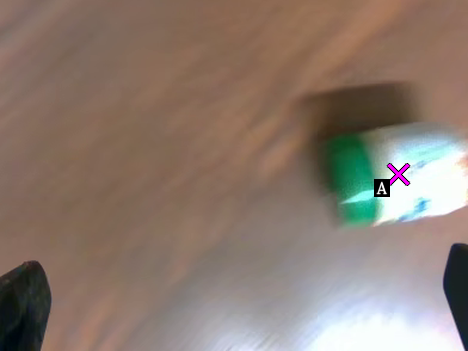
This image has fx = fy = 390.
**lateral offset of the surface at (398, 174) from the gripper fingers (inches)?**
4.1 in right

